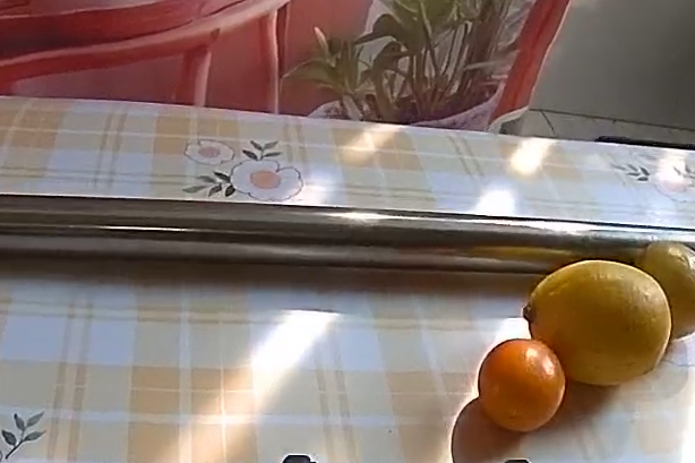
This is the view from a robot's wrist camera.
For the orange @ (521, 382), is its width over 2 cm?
yes

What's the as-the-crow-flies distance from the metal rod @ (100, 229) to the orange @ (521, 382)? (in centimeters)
19 cm

